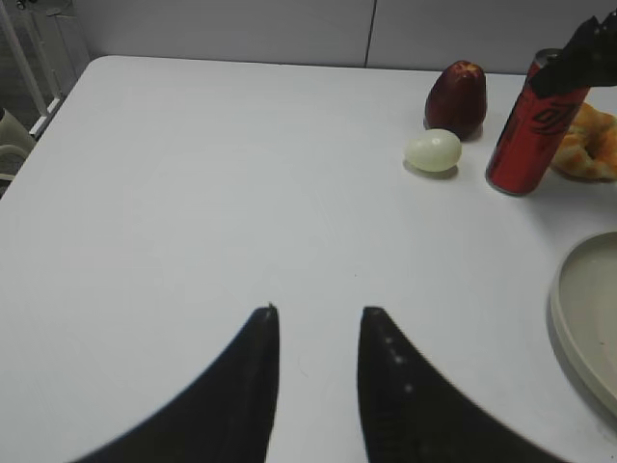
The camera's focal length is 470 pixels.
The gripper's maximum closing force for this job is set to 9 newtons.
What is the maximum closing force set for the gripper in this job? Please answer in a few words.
9 newtons
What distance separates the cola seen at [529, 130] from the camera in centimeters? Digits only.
43.6
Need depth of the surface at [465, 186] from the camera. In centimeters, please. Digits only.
49.5
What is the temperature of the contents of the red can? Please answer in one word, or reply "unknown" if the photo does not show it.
Unknown
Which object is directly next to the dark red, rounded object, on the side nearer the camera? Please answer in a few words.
A small, pale green, rounded object
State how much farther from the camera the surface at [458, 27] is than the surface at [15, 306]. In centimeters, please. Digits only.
25.5
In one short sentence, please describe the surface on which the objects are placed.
The objects are placed on a plain white tabletop.
